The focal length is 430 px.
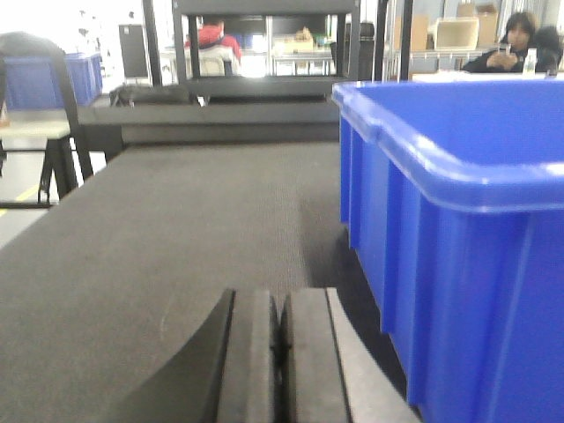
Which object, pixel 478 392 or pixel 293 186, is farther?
pixel 293 186

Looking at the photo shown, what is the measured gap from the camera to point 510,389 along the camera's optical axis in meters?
0.223

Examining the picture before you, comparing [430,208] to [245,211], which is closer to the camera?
[430,208]

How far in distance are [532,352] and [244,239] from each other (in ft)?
1.118

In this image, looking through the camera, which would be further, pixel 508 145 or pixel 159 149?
pixel 159 149

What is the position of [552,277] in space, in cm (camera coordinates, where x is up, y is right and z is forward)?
(-3.8, 12.9, 20.2)

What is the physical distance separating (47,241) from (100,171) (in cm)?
28.7

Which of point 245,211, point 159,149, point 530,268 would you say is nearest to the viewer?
point 530,268

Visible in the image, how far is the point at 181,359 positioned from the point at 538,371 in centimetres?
21.6

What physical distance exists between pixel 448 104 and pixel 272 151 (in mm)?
431

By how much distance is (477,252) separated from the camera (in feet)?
0.655

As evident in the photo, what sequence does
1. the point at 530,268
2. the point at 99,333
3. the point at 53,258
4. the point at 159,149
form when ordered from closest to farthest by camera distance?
the point at 530,268
the point at 99,333
the point at 53,258
the point at 159,149

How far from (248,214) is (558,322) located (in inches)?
16.20

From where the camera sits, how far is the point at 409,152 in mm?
216

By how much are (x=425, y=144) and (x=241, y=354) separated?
0.173 meters

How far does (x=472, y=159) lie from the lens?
514 mm

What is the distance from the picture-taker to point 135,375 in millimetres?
317

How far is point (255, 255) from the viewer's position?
1.570ft

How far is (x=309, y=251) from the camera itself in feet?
1.585

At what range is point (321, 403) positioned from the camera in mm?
69

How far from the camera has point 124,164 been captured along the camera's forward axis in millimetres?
837

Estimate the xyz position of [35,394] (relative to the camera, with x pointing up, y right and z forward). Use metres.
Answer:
(-0.139, -0.164, 0.304)

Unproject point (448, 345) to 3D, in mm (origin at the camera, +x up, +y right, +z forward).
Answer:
(-78, 90, 225)
